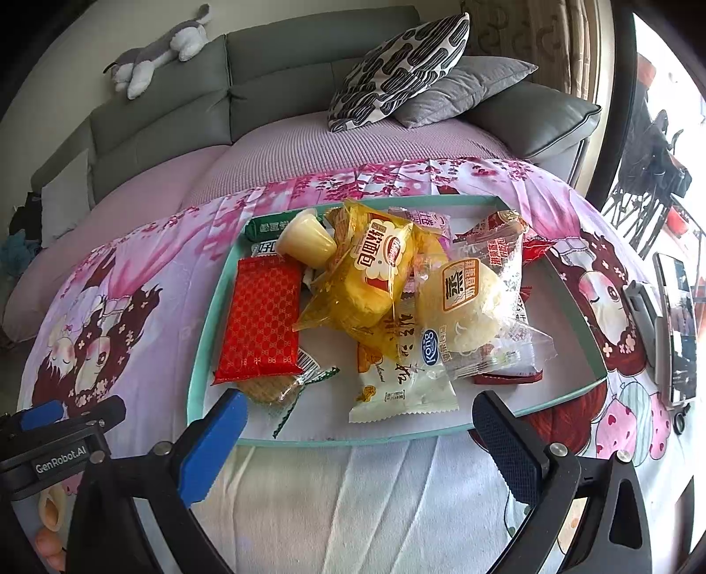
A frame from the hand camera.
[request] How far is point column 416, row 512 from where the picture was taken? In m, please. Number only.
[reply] 0.125
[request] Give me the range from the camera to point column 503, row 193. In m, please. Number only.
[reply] 0.321
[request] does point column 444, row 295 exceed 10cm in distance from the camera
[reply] yep
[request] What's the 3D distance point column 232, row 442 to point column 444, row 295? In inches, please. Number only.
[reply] 5.1
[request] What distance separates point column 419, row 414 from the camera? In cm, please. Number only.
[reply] 16.3
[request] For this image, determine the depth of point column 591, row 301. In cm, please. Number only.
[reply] 19.6
